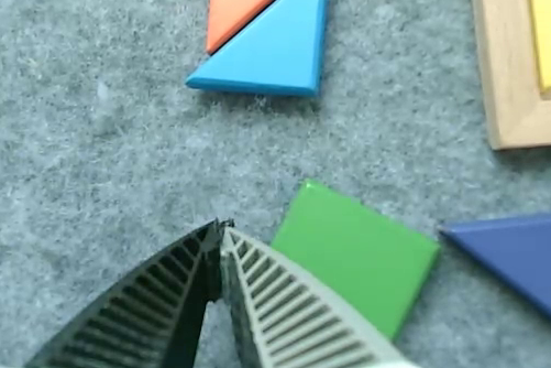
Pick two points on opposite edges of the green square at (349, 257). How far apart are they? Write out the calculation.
Physical size ~ 3.5 cm
Edges: (282, 222), (418, 293)
Apparent size = sqrt((418 - 282)**2 + (293 - 222)**2) = 153 px
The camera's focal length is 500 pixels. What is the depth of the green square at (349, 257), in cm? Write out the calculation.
Depth = focal length * physical size / apparent size = 500 * 3.5 / 153 = 11.4 cm
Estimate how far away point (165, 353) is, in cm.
8.6
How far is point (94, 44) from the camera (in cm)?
14.2
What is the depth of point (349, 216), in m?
0.120
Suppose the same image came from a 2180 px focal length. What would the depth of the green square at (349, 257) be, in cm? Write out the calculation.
Depth = focal length * physical size / apparent size = 2180 * 3.5 / 153 = 49.9 cm
